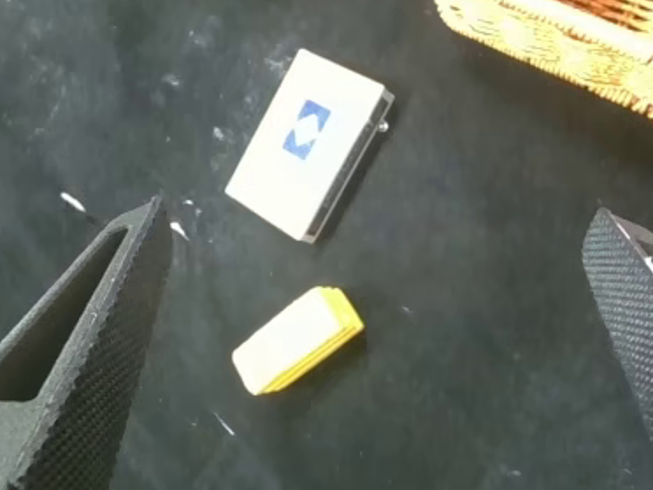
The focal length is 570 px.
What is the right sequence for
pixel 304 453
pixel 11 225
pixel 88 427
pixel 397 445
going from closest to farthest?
pixel 88 427 < pixel 397 445 < pixel 304 453 < pixel 11 225

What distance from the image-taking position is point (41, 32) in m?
0.473

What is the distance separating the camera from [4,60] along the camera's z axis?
0.489 metres

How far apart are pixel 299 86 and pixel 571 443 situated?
23.9cm

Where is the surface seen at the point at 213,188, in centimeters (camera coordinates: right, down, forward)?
(-7.4, -3.7, 37.7)

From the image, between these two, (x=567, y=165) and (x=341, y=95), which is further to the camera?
(x=341, y=95)

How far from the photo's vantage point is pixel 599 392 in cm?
26.0

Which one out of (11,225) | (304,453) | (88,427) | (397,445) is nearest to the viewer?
(88,427)

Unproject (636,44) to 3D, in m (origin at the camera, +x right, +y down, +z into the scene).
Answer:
(0.117, -0.075, 0.212)

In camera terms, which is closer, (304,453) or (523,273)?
(523,273)

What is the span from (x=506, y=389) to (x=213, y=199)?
215 millimetres

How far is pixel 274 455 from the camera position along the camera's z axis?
33.1cm

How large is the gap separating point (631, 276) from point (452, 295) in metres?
0.200

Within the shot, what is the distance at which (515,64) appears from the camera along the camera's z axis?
30.1 cm

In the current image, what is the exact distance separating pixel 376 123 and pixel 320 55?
6.5 cm

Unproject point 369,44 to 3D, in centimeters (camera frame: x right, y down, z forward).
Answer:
(2.6, -11.9, 34.0)

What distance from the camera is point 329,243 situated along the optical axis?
0.334 metres

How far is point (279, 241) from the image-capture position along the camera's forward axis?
34.9 cm

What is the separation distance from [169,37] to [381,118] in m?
0.182

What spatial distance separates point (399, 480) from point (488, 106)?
0.203 meters

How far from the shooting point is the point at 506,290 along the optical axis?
28.6 centimetres

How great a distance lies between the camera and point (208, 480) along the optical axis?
348 millimetres

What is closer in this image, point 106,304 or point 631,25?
point 106,304
